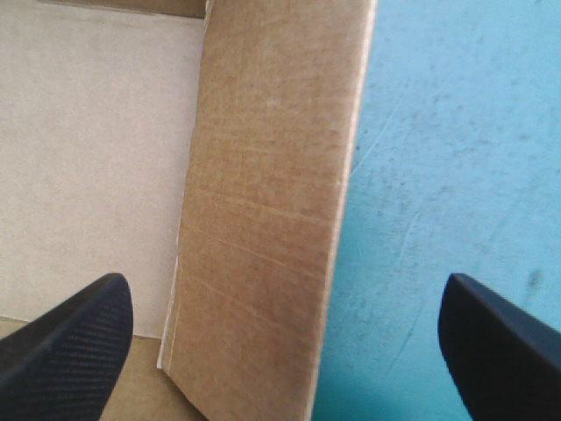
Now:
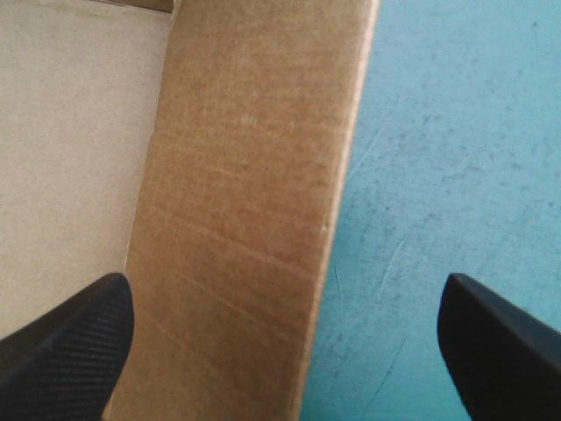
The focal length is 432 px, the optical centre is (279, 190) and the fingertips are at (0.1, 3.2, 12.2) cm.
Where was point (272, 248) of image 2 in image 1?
[297, 206]
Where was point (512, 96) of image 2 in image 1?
[517, 71]
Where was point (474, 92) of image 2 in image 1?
[481, 70]
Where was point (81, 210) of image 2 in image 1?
[127, 201]
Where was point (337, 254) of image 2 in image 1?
[358, 228]
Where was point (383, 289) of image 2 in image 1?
[401, 259]
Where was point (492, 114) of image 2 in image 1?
[498, 89]
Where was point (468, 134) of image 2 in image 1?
[476, 110]
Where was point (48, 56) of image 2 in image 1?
[91, 66]
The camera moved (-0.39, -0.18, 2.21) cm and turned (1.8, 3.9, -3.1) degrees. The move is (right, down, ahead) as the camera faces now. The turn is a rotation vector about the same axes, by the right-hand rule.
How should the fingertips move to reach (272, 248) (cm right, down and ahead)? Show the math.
Match in image 1: (297, 206)
Lens distortion: too large to triangulate
Depth by eye ≈ 11.5 cm
Right of the camera = (x − centre x) × depth ÷ focal length = (272 − 279) × 11.5 ÷ 432 = -0.2 cm
Down from the camera = (y − centre y) × depth ÷ focal length = (248 − 190) × 11.5 ÷ 432 = 1.5 cm
From the fingertips = (right, down, depth) − fingertips = (-0.2, 1.5, 11.5) − (0.1, 3.2, 12.2) = (-0.3, -1.7, -0.7) cm
If I closed now, would that point be between the fingertips? maybe
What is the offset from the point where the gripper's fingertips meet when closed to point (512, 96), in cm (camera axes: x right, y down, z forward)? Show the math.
Match in image 1: (517, 71)
Lens distortion: small
With the camera's turn undone = (517, 71) rotated by (-1.8, -3.9, 3.1) degrees = (484, 101)
Shift in x = 484 − 512 = -28 px
Pixels from centre = 484 − 279 = 205 px
Depth = (focal length × move right − pixels from centre × move ahead) ÷ shift = (432 × (-0.39) − 205 × 2.21) ÷ (-28) = (-168.48 − 453.05) ÷ (-28) = -621.53 ÷ (-28) = 22.2 cm
Right of the camera ≈ 11.8 cm
Down from the camera ≈ -4.7 cm
From the fingertips = (right, down, depth) − fingertips = (11.8, -4.7, 22.2) − (0.1, 3.2, 12.2) = (11.7, -7.9, 10.0) cm
If I closed now, would that point be between the fingertips? no
